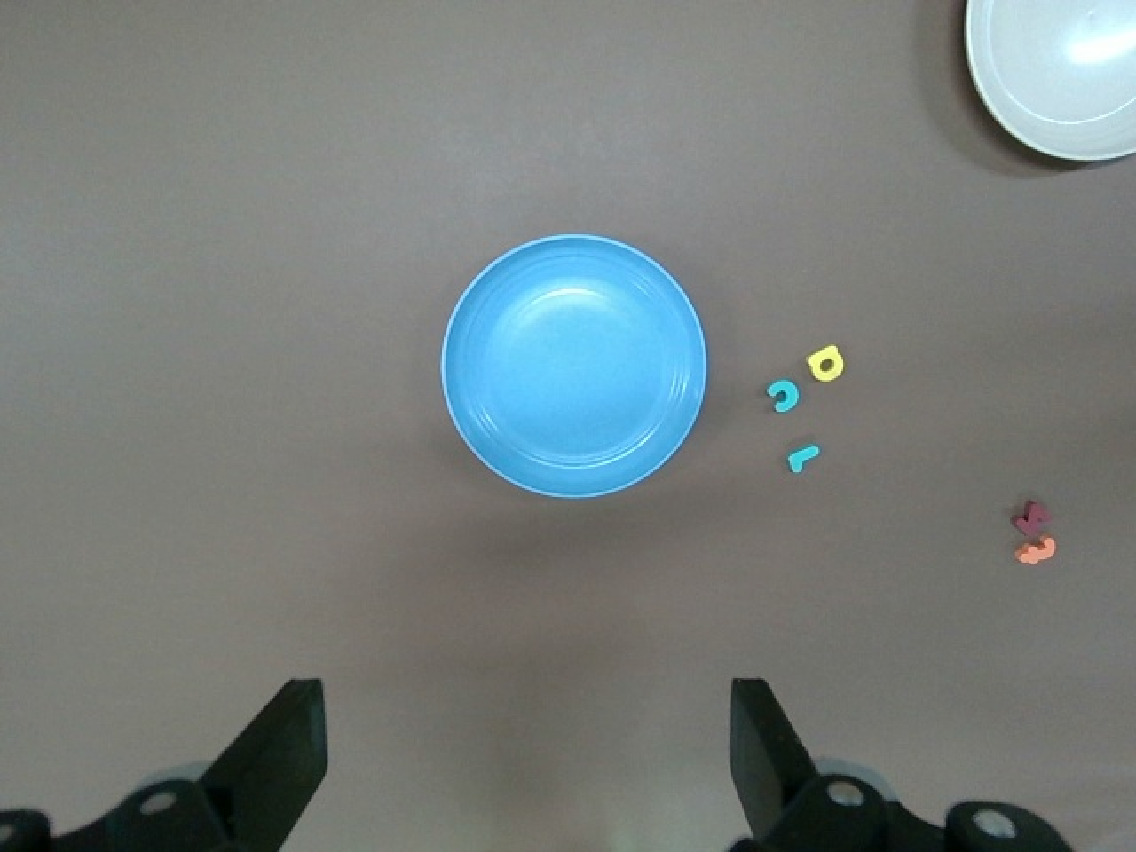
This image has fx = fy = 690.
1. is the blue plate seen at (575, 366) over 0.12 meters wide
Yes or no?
Yes
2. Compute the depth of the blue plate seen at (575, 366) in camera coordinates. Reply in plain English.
Somewhere near 0.533 meters.
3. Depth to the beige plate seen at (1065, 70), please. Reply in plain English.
Somewhere near 0.486 meters.
